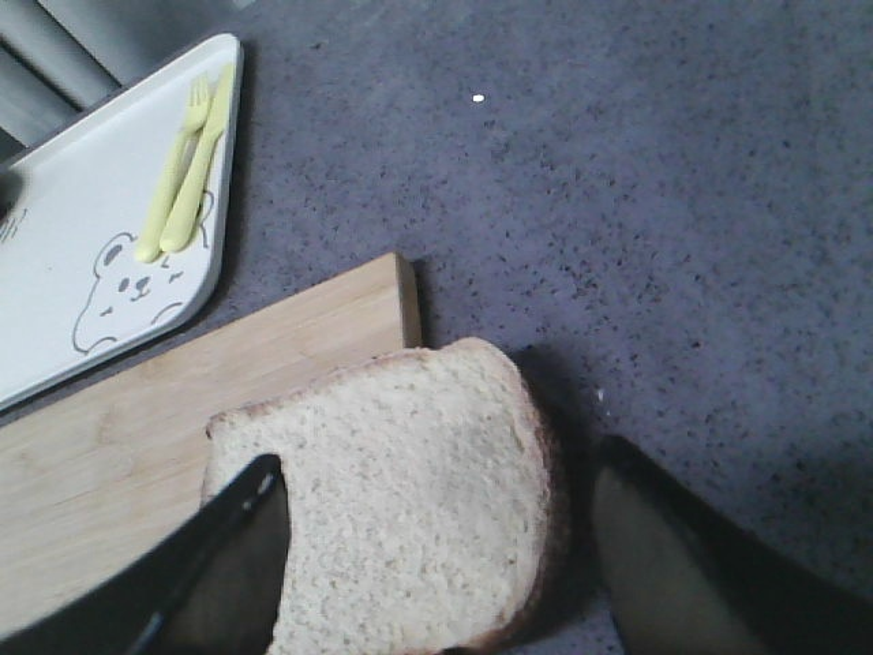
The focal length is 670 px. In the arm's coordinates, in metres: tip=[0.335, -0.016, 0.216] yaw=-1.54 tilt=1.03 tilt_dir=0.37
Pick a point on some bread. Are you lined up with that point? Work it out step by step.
Bread: pixel (426, 494)
Going straight down, the gripper lands at: (635, 601)
Gap right in the picture ≈ -0.051 m
Gap up in the picture ≈ 0.031 m
Picture right, in the arm's axes = (cos(yaw), sin(yaw)) = (cos(-1.54), sin(-1.54)) = (0.031, -1.000)
Picture up, in the arm's axes = (-sin(yaw), cos(yaw)) = (1.000, 0.031)
Move = gap right × picture right + gap up × picture up = -0.051 × (0.031, -1.000) + 0.031 × (1.000, 0.031) = (0.029, 0.052) m
Target = tip + move = (0.335, -0.016) + (0.029, 0.052) = (0.364, 0.036) m
Distance to move = √(0.029² + 0.052²) = 0.060 m
Lined up (within 0.02 m)? 0.060 ≥ 0.02, so no
